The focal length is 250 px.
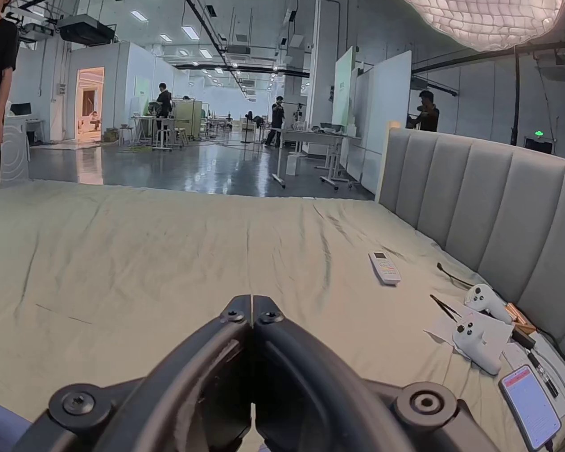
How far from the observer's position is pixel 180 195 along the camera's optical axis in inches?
37.76

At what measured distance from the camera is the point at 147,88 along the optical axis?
5832 mm

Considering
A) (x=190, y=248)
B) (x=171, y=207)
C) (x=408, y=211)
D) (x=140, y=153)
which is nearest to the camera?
(x=190, y=248)

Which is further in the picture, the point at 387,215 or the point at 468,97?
the point at 468,97

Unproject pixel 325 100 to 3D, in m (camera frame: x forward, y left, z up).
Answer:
(5.323, -1.062, 2.852)

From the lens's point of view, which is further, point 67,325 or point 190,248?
point 190,248

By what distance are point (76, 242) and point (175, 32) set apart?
313.27 inches

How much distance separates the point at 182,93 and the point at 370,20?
5.750m

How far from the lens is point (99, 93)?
205.50 inches

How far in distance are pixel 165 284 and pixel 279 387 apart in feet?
1.454

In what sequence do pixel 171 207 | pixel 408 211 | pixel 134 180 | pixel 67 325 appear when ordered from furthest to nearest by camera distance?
pixel 134 180 → pixel 408 211 → pixel 171 207 → pixel 67 325

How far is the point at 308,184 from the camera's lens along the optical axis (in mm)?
3489

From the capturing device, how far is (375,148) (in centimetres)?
313.3

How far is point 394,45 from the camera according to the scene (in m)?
5.703

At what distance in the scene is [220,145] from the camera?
20.148 feet

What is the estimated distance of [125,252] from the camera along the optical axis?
1.688 ft

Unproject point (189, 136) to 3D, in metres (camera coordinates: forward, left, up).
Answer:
(6.055, 2.444, 2.324)

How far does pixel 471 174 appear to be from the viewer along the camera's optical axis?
59.1 cm

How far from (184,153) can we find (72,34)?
16.152 feet

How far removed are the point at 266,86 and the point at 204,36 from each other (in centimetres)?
250.8

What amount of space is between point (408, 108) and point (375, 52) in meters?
5.238

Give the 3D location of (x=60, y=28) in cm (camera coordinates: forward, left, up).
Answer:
(320.2, 551.6, 479.5)

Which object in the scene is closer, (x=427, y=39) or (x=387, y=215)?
(x=387, y=215)
